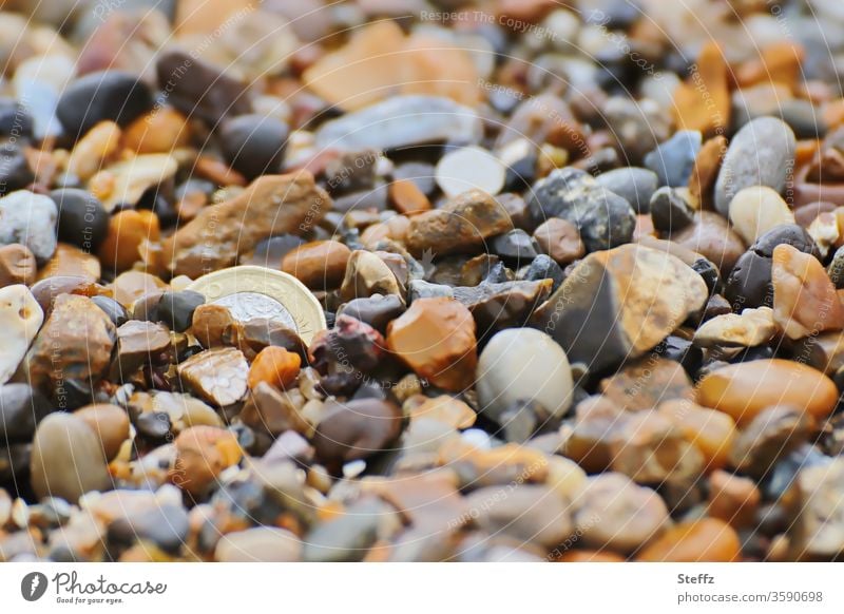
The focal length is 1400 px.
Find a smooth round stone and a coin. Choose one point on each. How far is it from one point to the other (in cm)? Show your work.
Smooth round stone: pixel (523, 372), depth ≈ 21.5 cm
Coin: pixel (264, 298), depth ≈ 23.3 cm
Offset across the image ≈ 4.4 cm
Depth offset = 23.3 − 21.5 = 1.8 cm
Total distance = √(offset across the image² + depth offset²) = √(4.4² + 1.8²) = 4.8 cm
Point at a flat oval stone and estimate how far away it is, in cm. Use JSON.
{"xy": [767, 388], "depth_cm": 21.2}
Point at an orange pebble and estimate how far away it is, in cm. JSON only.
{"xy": [274, 367], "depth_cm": 21.8}
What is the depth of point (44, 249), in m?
0.240
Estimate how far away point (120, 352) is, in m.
0.217
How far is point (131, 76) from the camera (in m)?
0.260
